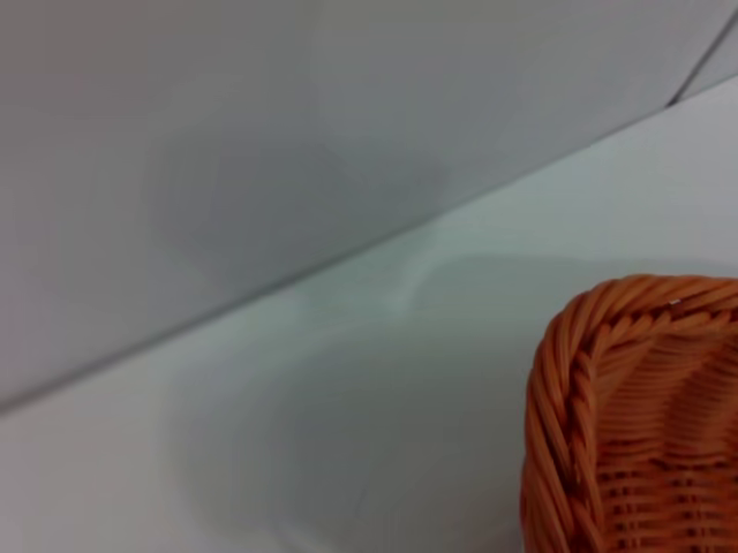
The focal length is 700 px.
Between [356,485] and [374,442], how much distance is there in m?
0.019

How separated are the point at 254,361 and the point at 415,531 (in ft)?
0.336

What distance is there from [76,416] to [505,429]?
0.189 m

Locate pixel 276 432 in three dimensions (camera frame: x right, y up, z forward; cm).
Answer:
(-3.7, -6.8, 30.9)

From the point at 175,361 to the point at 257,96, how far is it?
16.1 cm

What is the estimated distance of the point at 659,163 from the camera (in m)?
0.346

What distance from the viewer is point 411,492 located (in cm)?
29.3

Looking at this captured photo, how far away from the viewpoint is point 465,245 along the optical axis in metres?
0.336

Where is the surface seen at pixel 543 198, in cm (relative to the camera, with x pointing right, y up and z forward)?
(8.9, 3.9, 34.4)

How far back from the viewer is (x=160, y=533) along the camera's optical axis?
0.299 meters

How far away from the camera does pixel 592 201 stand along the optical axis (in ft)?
1.118

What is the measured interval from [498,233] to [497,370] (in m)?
0.068

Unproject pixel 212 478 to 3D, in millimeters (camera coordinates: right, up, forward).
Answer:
(-64, -86, 305)

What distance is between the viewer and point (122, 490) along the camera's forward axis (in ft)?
1.010

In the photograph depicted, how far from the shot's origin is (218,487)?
0.304 meters

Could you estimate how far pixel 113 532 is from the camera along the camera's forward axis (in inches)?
11.89

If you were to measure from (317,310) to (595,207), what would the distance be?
0.142 metres

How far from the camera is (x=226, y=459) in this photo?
30.8cm
